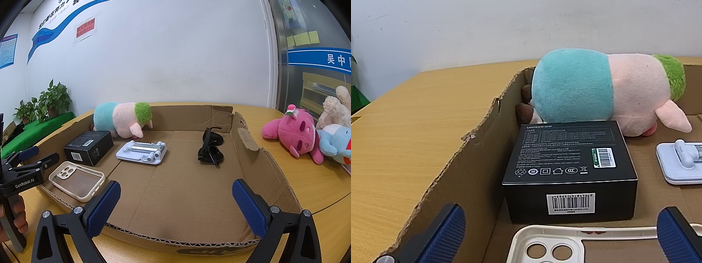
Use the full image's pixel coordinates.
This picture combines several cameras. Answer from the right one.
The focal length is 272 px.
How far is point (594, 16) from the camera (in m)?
0.772
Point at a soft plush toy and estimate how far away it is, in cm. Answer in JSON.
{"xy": [603, 92], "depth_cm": 28.3}
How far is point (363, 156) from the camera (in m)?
0.336
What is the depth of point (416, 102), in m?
0.535
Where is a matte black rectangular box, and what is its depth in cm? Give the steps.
Position in the image: (570, 166)
Opposite edges: (503, 174), (635, 170)
Span in pixels = √((635 - 503)² + (174 - 170)²) = 132 px
Actual span ≈ 10.0 cm
Depth = focal length · actual span / span in pixels = 272 · 10.0 / 132 = 20.6 cm
